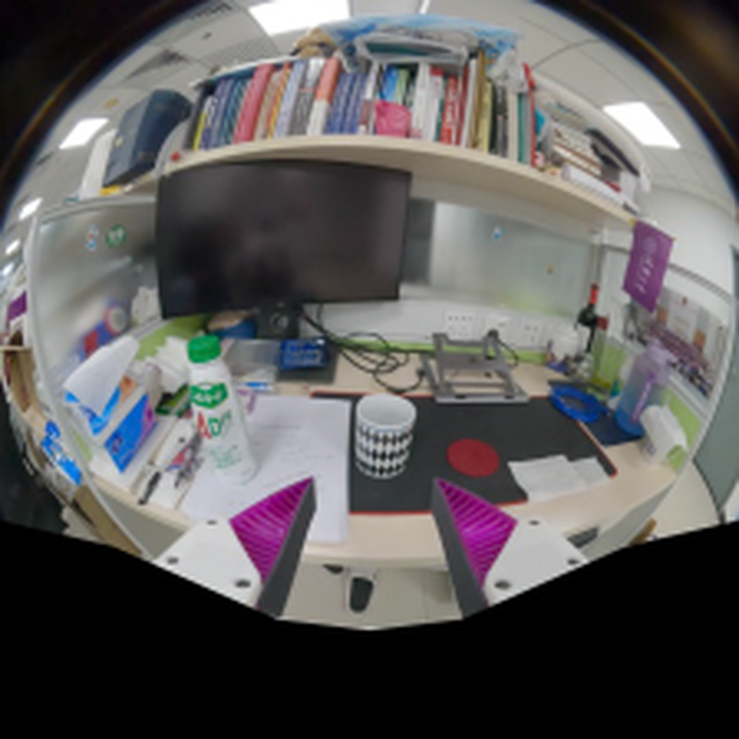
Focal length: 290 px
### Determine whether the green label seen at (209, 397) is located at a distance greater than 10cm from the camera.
yep

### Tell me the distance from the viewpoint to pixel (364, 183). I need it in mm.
531mm

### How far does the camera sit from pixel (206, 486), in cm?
33.3cm

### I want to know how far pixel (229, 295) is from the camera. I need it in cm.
55.6cm

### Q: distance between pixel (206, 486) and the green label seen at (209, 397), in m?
0.160m

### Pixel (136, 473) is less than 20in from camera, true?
yep

